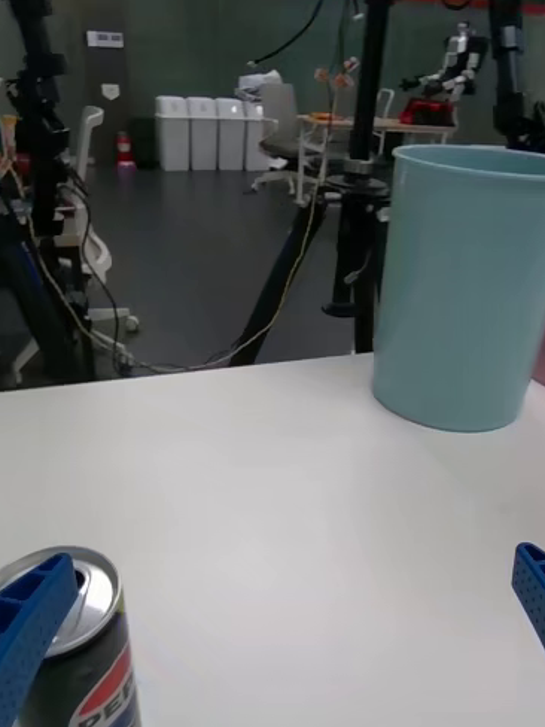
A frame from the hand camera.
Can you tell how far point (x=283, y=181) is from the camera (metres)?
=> 6.21 m
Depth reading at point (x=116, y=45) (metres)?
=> 6.01 m
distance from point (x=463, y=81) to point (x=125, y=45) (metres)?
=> 3.39 m
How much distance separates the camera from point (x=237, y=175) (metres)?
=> 6.59 m
